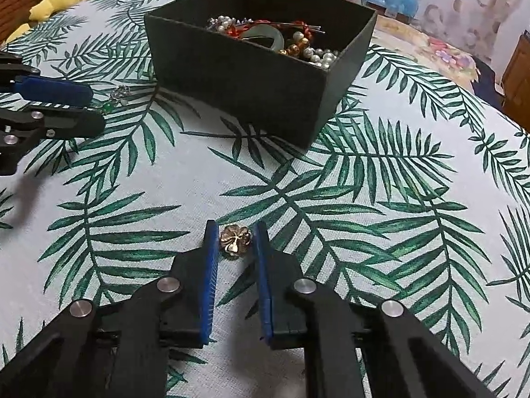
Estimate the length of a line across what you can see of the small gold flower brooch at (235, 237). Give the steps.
Real size ≈ 1.6 cm
Edge pixels: (235, 223), (235, 258)
Size in pixels = 258 − 223 = 35 px
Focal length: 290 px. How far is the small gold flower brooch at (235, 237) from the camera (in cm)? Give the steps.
Distance = focal length × real size / size in pixels = 290 × 1.6 / 35 = 13.3 cm
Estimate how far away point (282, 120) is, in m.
0.158
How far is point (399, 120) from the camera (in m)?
0.185
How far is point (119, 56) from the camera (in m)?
0.238
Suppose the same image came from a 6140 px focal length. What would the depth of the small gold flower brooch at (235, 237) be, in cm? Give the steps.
Distance = focal length × real size / size in pixels = 6140 × 1.6 / 35 = 280.7 cm
